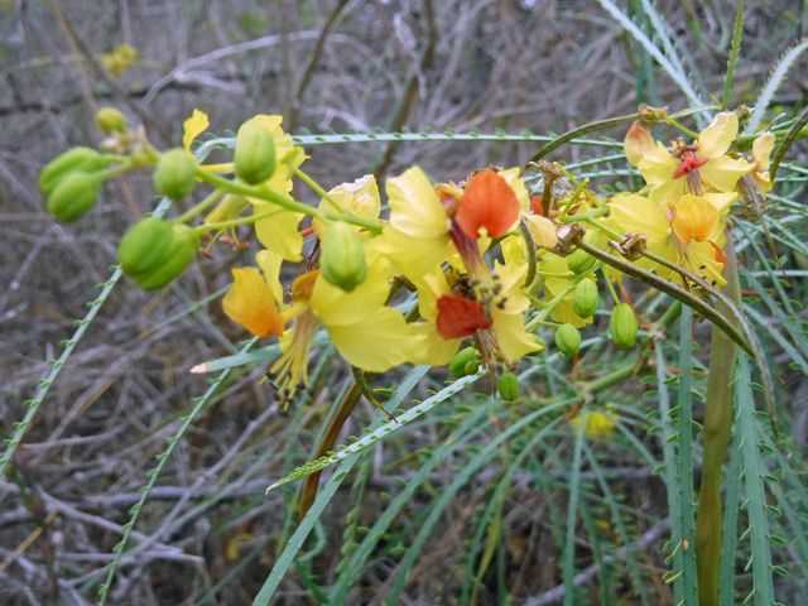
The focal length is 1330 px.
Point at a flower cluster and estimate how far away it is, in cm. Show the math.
Pixel: (419, 245)
Opposite edges: (51, 210), (722, 250)
Span in pixels = √((722 - 51)² + (250 - 210)²) = 672 px
Physical span ≈ 8.7 cm
Depth = focal length × physical span / span in pixels = 1330 × 8.7 / 672 = 17.2 cm
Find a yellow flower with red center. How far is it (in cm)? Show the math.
Pixel: (314, 312)
Opposite edges: (226, 299), (415, 340)
Span in pixels = √((415 - 226)² + (340 - 299)²) = 193 px
Physical span ≈ 2.5 cm
Depth = focal length × physical span / span in pixels = 1330 × 2.5 / 193 = 17.2 cm
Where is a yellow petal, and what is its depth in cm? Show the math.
Pixel: (375, 340)
Opposite edges: (333, 342), (414, 338)
Span in pixels = √((414 - 333)² + (342 - 338)²) = 81 px
Physical span ≈ 1.0 cm
Depth = focal length × physical span / span in pixels = 1330 × 1.0 / 81 = 16.4 cm
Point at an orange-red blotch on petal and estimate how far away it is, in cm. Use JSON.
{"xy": [487, 205], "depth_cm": 16.6}
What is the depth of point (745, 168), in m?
0.202
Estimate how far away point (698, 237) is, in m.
0.191
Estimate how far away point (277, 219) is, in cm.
17.2
